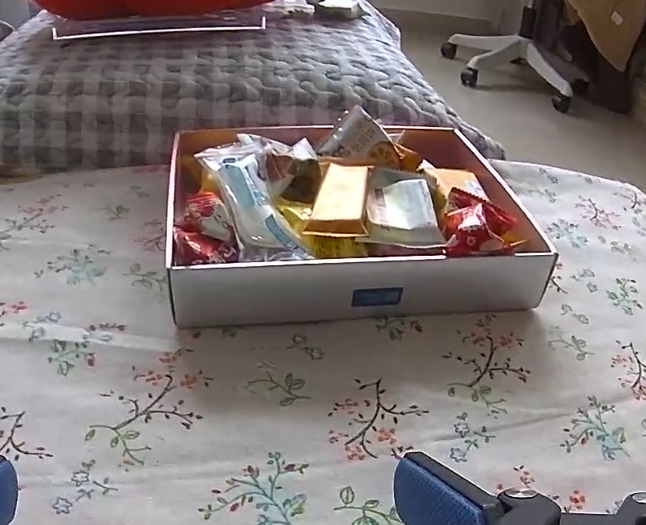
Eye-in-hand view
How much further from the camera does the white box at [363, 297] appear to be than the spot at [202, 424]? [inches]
2.5
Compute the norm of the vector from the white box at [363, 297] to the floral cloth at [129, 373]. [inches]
5.8
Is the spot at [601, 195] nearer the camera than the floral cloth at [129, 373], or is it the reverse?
floral cloth at [129, 373]
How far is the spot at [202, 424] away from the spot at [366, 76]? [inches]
15.5
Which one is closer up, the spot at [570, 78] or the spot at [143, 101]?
spot at [143, 101]
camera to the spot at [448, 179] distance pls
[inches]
17.2
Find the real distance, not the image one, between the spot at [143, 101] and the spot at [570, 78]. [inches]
71.0
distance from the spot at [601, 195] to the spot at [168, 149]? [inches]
17.4
